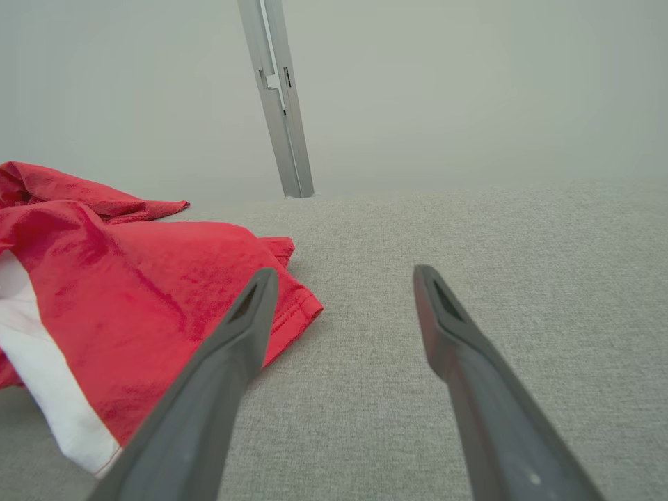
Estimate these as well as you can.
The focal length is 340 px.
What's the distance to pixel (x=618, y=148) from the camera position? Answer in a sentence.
Pixel (x=618, y=148) has a depth from the camera of 25.3 inches.
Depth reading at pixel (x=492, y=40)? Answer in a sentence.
Pixel (x=492, y=40) is at a depth of 22.8 inches.
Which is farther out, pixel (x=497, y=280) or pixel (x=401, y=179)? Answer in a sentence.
Checking pixel (x=497, y=280) against pixel (x=401, y=179), the farther from the camera turns out to be pixel (x=401, y=179).
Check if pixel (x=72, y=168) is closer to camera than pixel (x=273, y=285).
no
